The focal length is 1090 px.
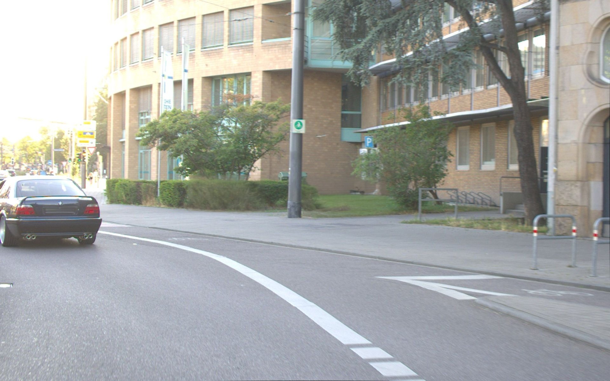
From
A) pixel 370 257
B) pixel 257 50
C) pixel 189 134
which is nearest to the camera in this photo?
pixel 370 257

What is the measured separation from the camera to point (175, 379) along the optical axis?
25.5 ft

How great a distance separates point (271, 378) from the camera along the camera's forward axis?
784cm

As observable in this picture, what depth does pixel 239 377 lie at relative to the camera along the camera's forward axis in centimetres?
785

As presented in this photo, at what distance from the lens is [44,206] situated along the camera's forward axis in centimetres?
2056

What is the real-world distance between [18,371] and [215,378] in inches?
60.6

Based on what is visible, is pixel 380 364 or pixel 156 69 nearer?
pixel 380 364

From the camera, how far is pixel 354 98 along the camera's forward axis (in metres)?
68.5

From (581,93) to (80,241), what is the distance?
11.5 meters

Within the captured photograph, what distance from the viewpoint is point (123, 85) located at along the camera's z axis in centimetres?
7664

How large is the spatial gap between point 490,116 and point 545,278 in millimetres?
27256

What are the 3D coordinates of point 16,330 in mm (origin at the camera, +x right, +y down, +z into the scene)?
(-2710, 1354, 10308)

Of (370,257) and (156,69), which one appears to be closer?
(370,257)

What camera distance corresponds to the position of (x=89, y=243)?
72.8 feet

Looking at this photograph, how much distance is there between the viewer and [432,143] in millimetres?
36455

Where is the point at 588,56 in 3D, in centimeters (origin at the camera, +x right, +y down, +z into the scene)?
(636, -288, 2426)

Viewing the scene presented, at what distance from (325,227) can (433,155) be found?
9.86 m

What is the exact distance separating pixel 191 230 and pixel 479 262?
9.99 meters

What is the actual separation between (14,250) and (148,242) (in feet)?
10.4

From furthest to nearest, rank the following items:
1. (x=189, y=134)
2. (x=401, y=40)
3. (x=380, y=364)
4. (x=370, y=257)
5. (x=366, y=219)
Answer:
(x=189, y=134)
(x=366, y=219)
(x=401, y=40)
(x=370, y=257)
(x=380, y=364)

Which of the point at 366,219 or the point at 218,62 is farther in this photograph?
the point at 218,62

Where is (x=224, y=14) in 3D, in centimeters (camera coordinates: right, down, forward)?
(-440, -960, 6106)

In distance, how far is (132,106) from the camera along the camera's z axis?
76.6m
